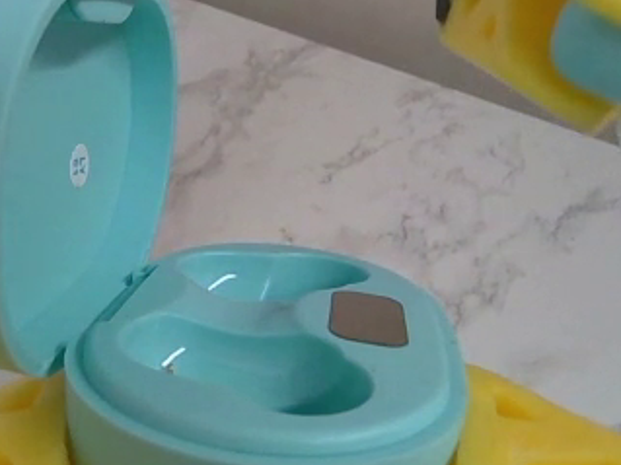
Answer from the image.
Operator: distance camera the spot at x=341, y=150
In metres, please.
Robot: 0.618
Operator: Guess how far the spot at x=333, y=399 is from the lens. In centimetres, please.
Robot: 7.4
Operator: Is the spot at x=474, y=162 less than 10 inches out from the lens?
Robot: no
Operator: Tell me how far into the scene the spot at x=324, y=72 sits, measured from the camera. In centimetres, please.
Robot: 71.0
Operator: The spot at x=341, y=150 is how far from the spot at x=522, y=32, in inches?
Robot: 20.3
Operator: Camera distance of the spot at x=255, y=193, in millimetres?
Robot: 563
